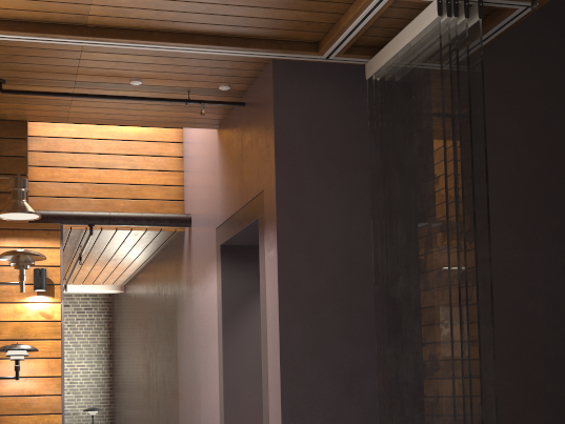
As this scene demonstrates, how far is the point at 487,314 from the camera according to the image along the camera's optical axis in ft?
15.1

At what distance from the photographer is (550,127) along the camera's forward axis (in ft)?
20.5

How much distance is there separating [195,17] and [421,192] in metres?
1.53

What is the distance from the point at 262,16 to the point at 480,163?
1409 mm

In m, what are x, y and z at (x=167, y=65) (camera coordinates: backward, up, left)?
(-5.83, 0.89, 0.71)

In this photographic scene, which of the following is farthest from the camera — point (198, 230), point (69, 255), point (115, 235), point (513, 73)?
point (69, 255)

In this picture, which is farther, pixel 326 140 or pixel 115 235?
pixel 115 235

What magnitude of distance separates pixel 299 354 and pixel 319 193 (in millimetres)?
985

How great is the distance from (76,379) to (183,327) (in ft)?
20.7

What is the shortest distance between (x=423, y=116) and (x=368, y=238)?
1.08 metres

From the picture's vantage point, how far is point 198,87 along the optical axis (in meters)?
6.26

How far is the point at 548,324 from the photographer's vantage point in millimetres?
5988

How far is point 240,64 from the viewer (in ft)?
19.2

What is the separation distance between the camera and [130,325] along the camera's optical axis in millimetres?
12176

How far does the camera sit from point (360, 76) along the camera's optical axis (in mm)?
5931

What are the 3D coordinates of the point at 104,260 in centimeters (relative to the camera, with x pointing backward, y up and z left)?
(-1016, -53, 195)

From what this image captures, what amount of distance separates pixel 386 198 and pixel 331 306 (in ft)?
2.47

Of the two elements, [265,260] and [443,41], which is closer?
[443,41]

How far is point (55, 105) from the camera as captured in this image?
6.53 m

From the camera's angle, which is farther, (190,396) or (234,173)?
(190,396)

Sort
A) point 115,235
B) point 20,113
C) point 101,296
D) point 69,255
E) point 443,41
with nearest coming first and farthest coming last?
point 443,41, point 20,113, point 115,235, point 69,255, point 101,296

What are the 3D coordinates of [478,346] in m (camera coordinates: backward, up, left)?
(-4.53, -0.65, -0.95)

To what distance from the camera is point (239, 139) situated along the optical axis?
258 inches
